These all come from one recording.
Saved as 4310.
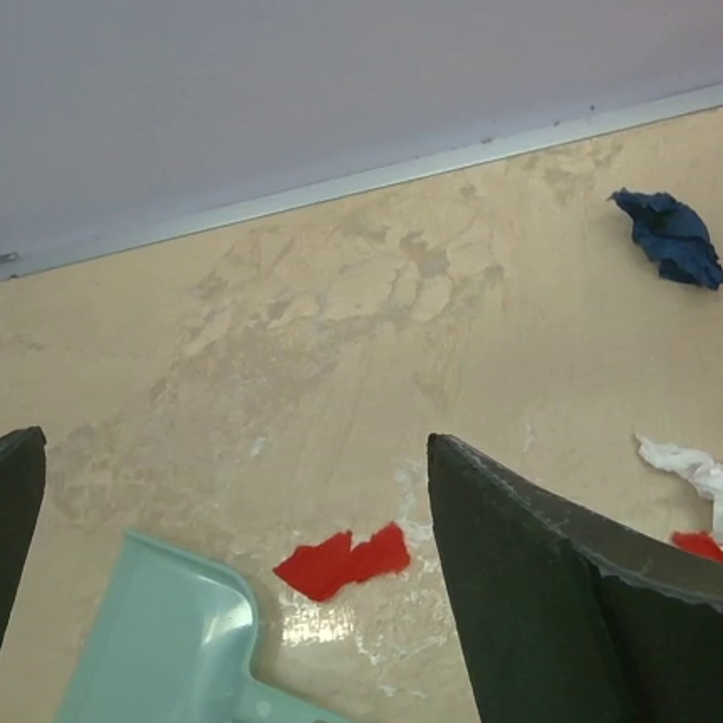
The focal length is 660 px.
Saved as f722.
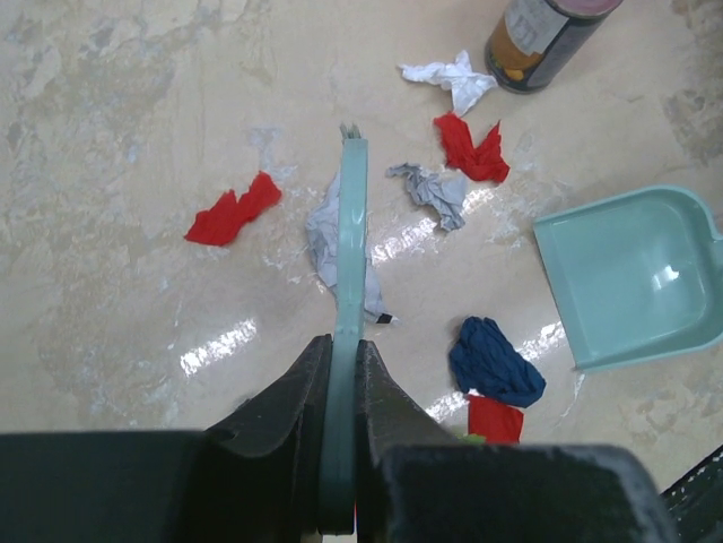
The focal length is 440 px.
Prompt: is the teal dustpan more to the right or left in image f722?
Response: right

